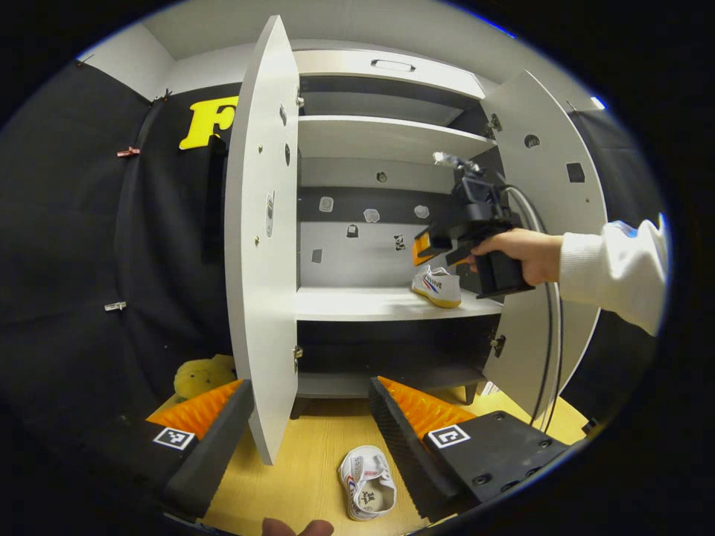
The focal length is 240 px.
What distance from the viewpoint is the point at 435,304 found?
1.647 feet

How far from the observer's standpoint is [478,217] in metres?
0.25

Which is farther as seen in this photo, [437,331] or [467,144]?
[437,331]

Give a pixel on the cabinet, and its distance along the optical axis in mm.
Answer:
(384, 223), 709 mm

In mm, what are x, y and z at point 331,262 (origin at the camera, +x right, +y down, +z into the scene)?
(-76, -19, 705)

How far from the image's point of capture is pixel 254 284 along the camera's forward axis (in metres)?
0.19

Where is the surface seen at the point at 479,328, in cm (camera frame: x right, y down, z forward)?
(33.6, 17.8, 56.5)

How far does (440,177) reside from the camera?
2.325ft

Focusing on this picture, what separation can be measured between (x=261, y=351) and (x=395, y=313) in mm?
289

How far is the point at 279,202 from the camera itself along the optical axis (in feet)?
0.91

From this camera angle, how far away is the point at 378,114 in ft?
1.97

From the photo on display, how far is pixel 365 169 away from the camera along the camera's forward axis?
68.3 centimetres

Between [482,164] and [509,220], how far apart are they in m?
0.40

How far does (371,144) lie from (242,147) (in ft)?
1.58

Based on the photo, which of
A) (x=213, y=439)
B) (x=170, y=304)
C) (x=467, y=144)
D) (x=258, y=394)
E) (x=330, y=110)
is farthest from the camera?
(x=170, y=304)

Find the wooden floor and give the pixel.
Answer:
(310, 461)

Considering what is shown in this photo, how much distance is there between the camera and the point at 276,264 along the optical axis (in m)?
0.27

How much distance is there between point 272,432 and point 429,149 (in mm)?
739

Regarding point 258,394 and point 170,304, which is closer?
point 258,394
